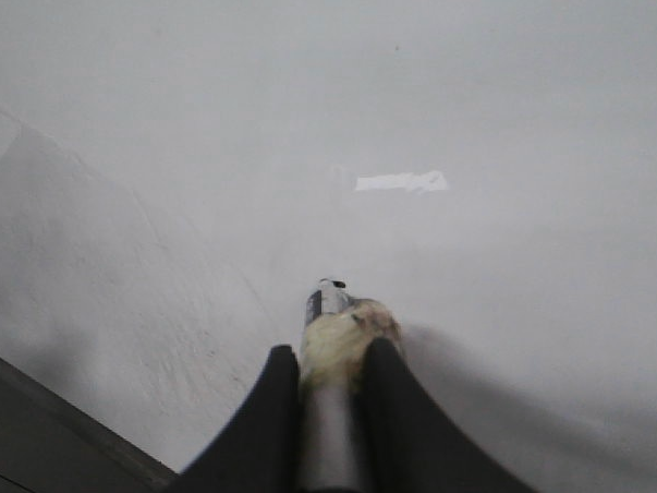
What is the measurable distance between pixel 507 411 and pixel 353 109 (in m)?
0.109

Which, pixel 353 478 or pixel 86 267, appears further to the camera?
pixel 86 267

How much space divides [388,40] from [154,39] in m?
0.134

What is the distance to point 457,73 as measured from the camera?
0.510ft

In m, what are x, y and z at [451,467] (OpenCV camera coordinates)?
(0.016, 0.028, 0.069)

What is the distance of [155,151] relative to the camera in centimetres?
26.8

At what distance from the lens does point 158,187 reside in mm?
273

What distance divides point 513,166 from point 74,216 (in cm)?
28.9

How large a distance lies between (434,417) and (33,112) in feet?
1.195

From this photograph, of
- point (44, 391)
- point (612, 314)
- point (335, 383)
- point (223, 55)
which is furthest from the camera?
point (44, 391)

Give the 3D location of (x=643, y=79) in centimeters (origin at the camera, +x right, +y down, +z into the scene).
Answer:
(7.4, -3.9, 12.6)

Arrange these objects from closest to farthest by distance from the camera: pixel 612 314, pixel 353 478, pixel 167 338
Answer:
pixel 353 478 < pixel 612 314 < pixel 167 338

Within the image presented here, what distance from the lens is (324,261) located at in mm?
204

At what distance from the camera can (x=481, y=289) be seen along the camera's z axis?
0.163 m

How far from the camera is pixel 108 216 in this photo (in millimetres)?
313

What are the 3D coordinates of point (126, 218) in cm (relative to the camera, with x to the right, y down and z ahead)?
(-11.3, -1.6, 30.0)

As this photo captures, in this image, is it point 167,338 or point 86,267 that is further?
point 86,267

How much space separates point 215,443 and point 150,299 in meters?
0.236

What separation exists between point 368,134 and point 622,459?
0.120 metres

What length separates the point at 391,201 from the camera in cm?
17.9

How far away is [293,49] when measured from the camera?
19.5 centimetres

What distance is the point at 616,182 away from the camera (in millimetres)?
134

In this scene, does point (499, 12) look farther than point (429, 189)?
No
